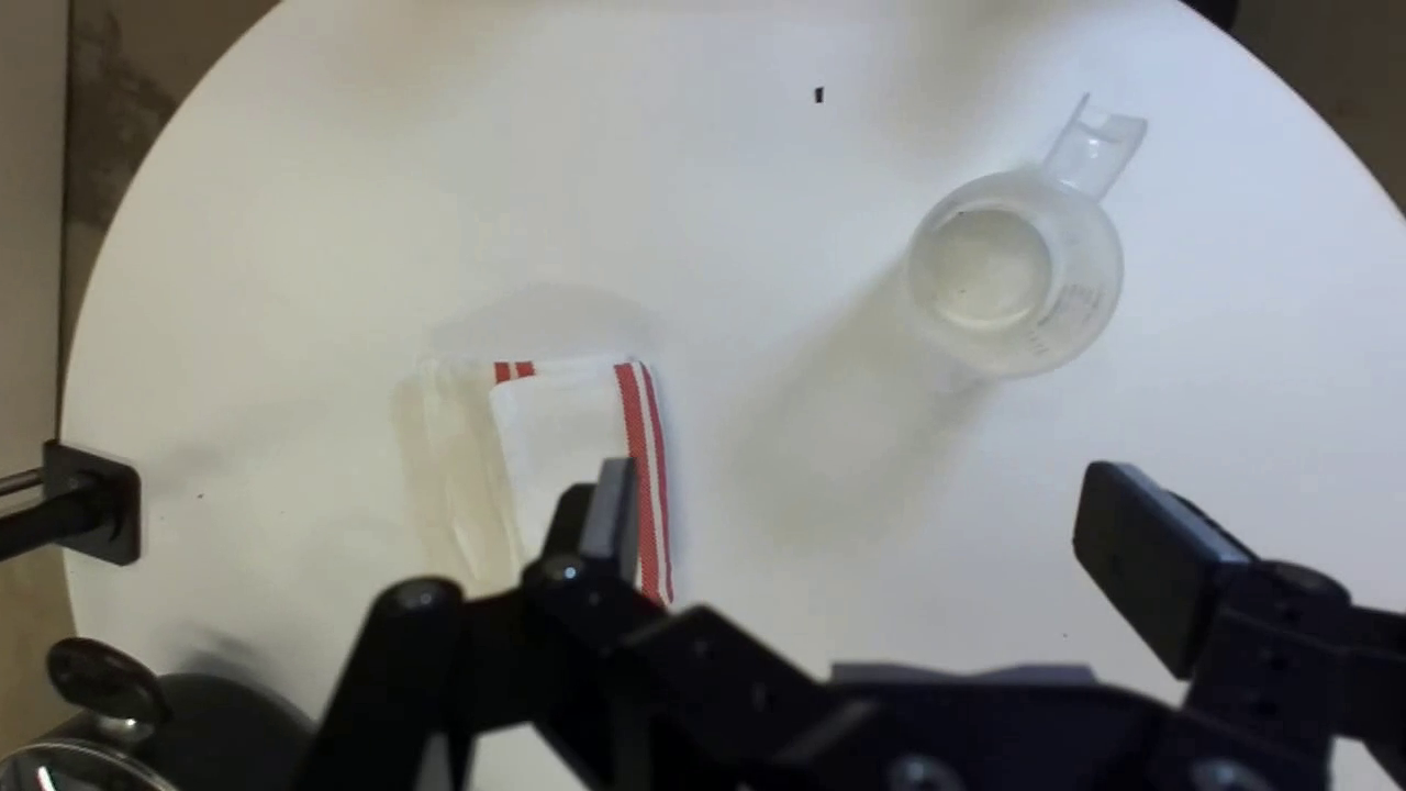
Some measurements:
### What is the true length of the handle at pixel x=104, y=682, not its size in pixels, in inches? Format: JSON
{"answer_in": 3.3}

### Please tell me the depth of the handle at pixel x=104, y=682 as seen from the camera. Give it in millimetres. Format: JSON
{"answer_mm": 484}

